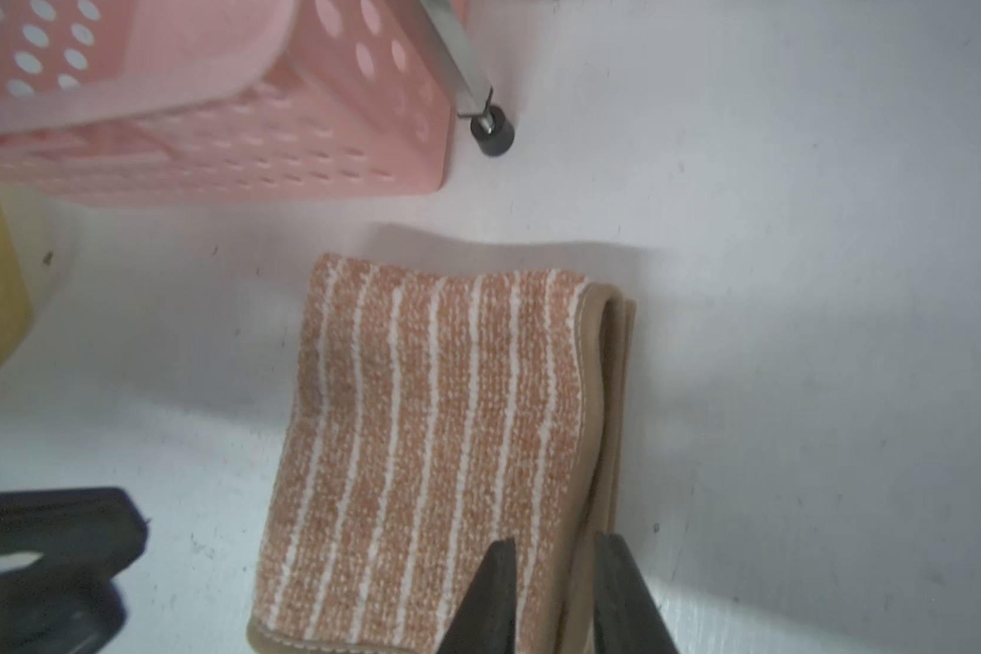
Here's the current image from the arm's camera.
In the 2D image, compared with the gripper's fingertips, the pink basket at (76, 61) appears higher.
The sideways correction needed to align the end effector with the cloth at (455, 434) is 2.0 cm left.
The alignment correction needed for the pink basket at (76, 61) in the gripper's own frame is 25.2 cm left and 10.9 cm up.
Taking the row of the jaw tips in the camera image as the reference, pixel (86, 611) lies below it.
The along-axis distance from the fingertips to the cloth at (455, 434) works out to 4.9 cm.
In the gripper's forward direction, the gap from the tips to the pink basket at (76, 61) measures 20.2 cm.
